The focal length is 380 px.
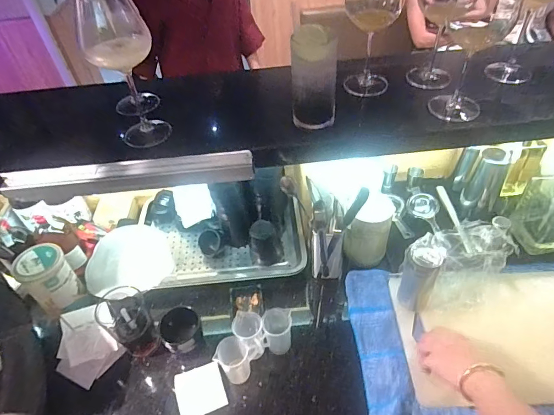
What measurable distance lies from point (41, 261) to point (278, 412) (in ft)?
1.669

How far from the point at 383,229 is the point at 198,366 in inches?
17.45

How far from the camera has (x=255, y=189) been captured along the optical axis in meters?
0.796

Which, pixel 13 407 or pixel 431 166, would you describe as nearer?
pixel 13 407

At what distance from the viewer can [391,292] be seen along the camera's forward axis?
30.46 inches

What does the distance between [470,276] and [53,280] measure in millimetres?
782

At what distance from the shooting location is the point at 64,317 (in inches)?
26.58

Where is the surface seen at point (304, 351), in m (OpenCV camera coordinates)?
(0.051, 0.269, 0.706)

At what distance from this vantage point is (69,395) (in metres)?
0.675

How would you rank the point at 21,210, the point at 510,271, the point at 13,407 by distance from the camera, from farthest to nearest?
the point at 21,210, the point at 510,271, the point at 13,407

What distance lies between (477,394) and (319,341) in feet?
0.959

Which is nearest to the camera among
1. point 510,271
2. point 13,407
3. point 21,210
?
point 13,407

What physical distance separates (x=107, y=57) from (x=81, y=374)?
540 millimetres

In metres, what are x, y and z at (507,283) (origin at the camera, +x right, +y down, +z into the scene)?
(0.470, 0.155, 0.771)

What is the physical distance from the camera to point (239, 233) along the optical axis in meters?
0.851

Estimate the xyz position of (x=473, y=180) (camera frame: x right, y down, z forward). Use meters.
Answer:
(0.461, -0.062, 0.886)

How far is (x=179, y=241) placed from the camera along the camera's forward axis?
35.25 inches

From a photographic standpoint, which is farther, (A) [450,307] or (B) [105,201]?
(B) [105,201]

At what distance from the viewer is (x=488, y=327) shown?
0.708 meters

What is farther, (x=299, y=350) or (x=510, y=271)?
(x=510, y=271)

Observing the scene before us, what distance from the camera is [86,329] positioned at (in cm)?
68.2

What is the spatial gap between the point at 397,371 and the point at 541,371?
0.255 meters

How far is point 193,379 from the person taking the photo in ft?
2.237
